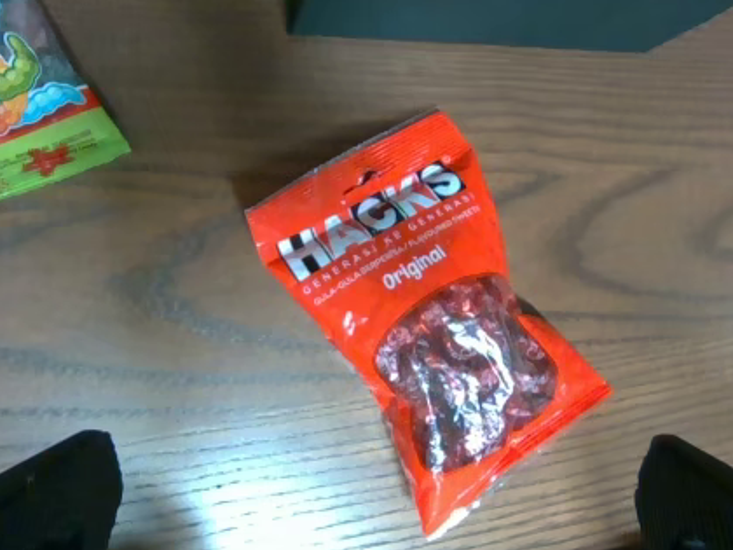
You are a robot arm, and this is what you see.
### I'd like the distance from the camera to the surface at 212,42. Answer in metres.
0.249 m

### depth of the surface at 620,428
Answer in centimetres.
30.7 cm

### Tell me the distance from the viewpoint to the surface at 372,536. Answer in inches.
10.5 in

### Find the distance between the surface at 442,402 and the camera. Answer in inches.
9.5 in

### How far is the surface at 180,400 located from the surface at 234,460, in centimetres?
3.5 cm

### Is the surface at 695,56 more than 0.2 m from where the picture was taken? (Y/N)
Y

